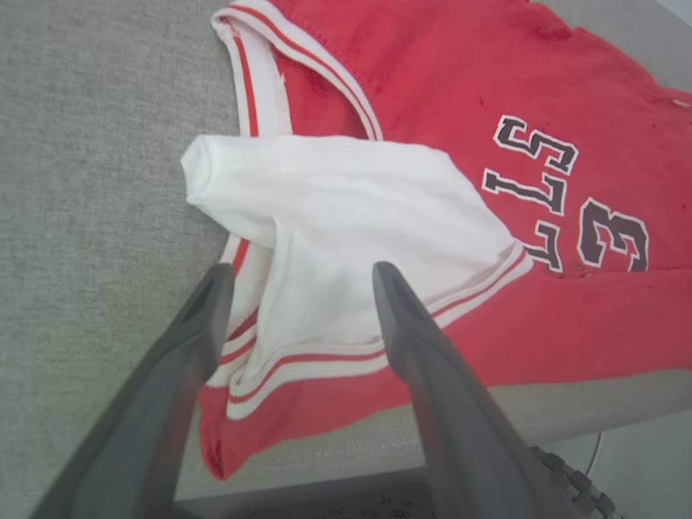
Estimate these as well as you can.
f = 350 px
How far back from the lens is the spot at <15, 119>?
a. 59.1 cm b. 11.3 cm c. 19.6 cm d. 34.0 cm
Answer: b.
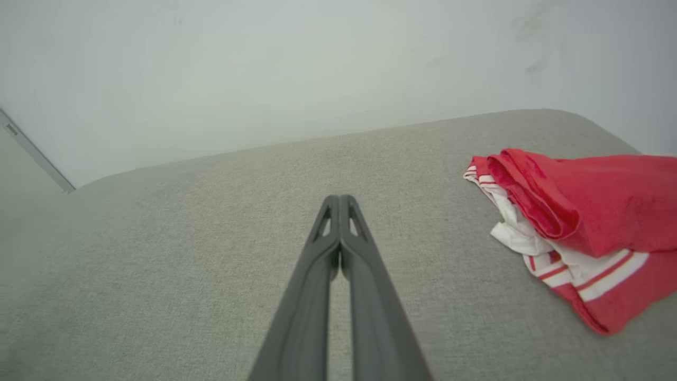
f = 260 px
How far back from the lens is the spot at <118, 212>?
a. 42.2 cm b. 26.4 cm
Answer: a.
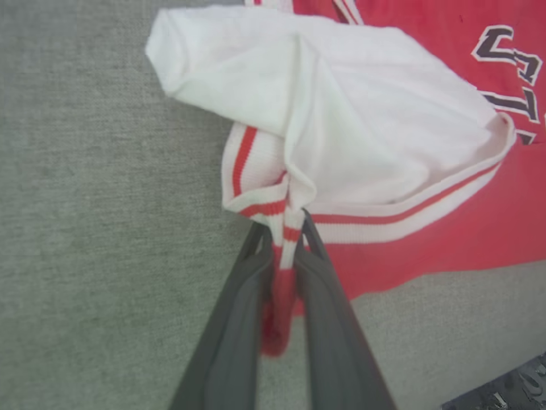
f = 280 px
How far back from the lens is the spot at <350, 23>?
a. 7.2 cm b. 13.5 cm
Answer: b.
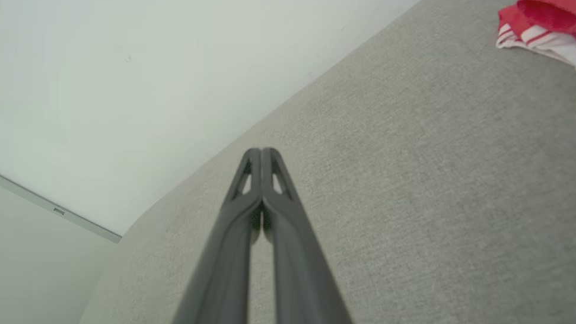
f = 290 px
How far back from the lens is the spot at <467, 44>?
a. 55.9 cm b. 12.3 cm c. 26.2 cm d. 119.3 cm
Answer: c.
